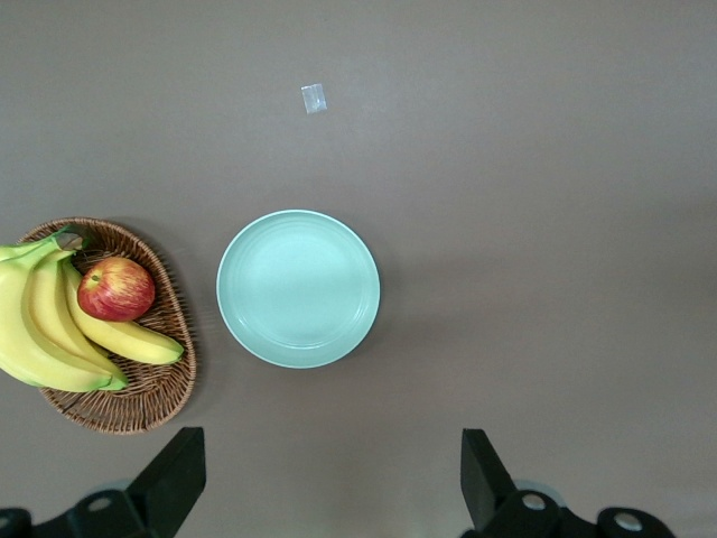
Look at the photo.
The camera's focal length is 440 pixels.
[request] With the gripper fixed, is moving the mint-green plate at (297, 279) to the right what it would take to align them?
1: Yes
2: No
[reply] 1: Yes
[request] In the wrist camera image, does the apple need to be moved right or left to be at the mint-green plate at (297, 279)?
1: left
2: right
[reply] 2: right
